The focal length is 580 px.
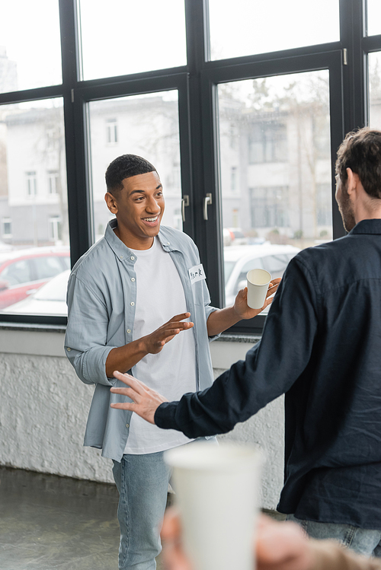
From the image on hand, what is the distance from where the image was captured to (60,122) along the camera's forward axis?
355 centimetres

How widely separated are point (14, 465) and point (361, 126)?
9.31 ft

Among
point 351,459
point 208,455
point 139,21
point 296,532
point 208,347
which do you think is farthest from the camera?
point 139,21

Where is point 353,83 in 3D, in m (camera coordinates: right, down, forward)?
(0.76, -0.94, 2.71)

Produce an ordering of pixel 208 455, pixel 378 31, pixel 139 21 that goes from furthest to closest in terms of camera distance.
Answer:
1. pixel 139 21
2. pixel 378 31
3. pixel 208 455

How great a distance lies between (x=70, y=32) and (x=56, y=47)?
16 centimetres

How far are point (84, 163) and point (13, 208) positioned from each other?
69 cm

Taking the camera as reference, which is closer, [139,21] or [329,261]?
[329,261]

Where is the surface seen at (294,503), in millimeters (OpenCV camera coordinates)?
(213, 447, 1186)

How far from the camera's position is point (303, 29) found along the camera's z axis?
2.83 metres

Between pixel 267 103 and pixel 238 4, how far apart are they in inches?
21.1

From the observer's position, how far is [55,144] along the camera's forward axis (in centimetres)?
360

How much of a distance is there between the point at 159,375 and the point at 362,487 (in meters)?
0.78

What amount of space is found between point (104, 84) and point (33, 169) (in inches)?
29.3

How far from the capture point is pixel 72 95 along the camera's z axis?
3.43 meters

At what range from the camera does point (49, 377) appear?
3.49m

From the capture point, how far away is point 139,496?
1694mm

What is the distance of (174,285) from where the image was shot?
71.9 inches

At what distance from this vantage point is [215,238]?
3.11m

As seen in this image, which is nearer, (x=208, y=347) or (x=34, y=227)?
(x=208, y=347)

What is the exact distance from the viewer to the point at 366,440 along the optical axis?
1090 millimetres

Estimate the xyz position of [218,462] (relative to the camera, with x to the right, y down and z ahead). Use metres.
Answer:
(0.02, 0.13, 0.41)

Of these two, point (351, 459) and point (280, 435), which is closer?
point (351, 459)
